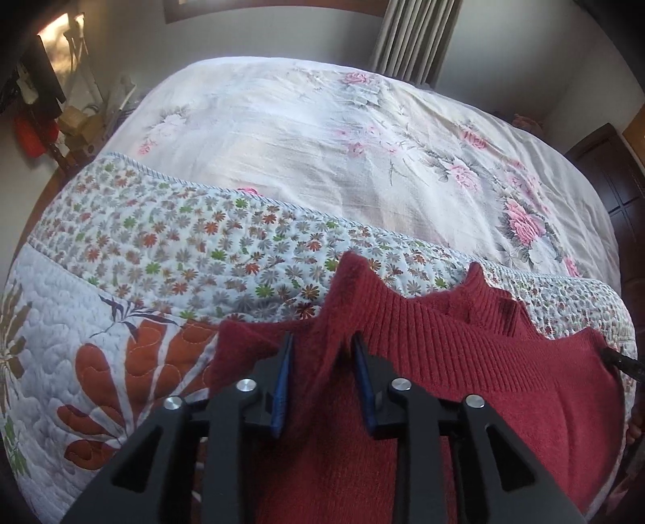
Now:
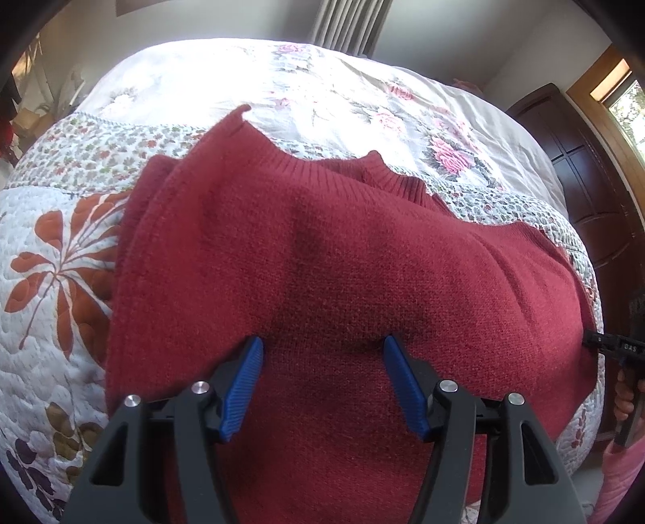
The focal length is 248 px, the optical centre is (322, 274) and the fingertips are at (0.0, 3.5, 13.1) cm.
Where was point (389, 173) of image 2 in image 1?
[489, 299]
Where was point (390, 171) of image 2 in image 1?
[489, 294]
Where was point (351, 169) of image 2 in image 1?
[460, 307]
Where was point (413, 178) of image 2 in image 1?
[511, 299]
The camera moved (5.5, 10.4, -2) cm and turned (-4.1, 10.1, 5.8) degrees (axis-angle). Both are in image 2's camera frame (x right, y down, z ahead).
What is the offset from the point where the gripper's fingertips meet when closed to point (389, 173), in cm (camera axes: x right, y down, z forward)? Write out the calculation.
Same point in image 1: (489, 299)
Lens distortion: too large to triangulate
Estimated depth ≈ 25.2 cm
Right of the camera ≈ 7.4 cm
Down from the camera ≈ -11.3 cm
Offset = (right, down, depth) - fingertips = (7.4, -11.3, 25.2) - (0.0, 3.5, 13.1) = (7.4, -14.8, 12.1) cm
Between the fingers? no
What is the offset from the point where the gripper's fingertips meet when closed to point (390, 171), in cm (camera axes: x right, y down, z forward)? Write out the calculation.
Same point in image 1: (489, 294)
Lens distortion: too large to triangulate
Estimated depth ≈ 25.9 cm
Right of the camera ≈ 7.9 cm
Down from the camera ≈ -11.8 cm
Offset = (right, down, depth) - fingertips = (7.9, -11.8, 25.9) - (0.0, 3.5, 13.1) = (7.9, -15.3, 12.8) cm
Between the fingers? no
